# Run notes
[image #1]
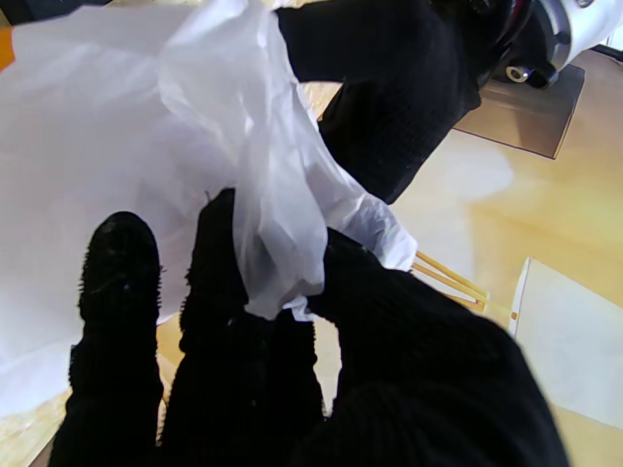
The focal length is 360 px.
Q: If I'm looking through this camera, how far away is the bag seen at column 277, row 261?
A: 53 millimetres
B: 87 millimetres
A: B: 87 millimetres
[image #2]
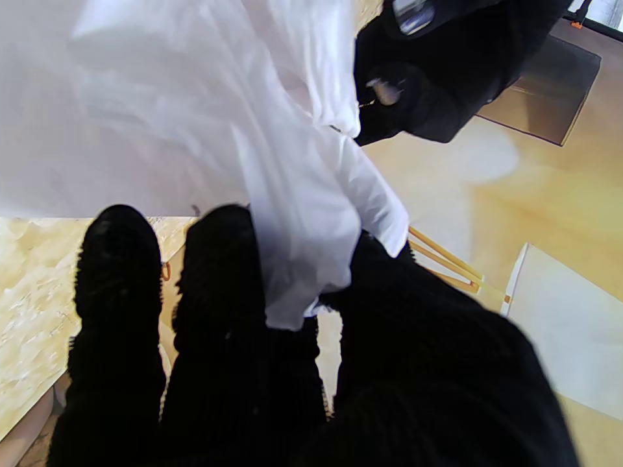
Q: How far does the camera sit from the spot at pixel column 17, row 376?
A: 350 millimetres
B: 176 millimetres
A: A: 350 millimetres
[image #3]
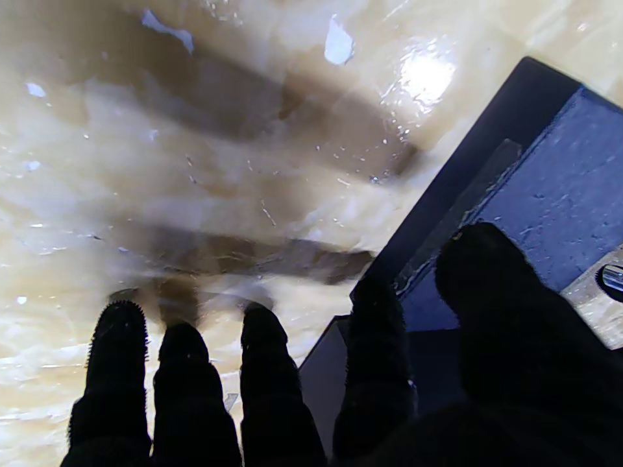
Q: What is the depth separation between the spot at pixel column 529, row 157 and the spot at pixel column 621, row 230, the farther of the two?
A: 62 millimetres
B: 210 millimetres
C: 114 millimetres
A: A: 62 millimetres
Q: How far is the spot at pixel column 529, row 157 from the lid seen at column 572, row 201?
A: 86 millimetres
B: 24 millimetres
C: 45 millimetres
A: C: 45 millimetres
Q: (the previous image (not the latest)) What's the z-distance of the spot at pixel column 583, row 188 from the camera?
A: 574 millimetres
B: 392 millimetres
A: A: 574 millimetres
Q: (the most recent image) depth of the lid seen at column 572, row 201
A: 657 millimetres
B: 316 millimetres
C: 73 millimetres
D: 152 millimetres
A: D: 152 millimetres
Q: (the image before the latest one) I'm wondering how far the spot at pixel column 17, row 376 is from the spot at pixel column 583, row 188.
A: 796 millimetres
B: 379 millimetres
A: A: 796 millimetres
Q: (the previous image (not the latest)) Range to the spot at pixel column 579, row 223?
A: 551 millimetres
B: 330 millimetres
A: A: 551 millimetres
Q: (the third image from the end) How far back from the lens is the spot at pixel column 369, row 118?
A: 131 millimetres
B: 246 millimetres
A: A: 131 millimetres
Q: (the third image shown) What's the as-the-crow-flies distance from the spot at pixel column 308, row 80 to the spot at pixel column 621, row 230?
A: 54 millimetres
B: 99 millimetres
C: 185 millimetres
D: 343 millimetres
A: C: 185 millimetres
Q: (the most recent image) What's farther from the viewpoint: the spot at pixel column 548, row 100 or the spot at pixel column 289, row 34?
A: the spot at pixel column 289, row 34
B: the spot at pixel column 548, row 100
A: B: the spot at pixel column 548, row 100
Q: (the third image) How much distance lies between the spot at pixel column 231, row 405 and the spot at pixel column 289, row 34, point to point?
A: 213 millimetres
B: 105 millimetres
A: A: 213 millimetres
